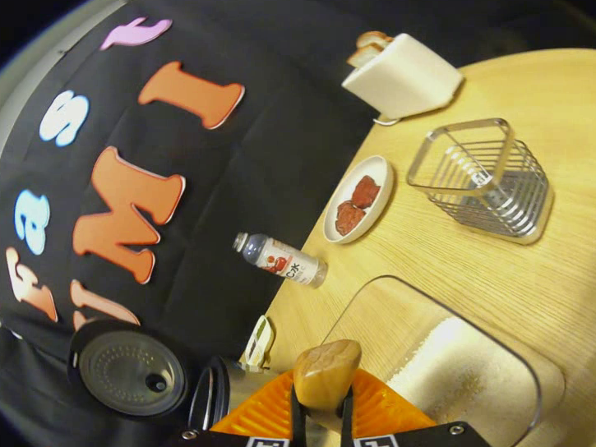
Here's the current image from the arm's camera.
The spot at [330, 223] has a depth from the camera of 0.516 meters.
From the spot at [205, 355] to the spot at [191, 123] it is 0.773 meters.
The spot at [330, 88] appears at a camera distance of 0.603 meters.
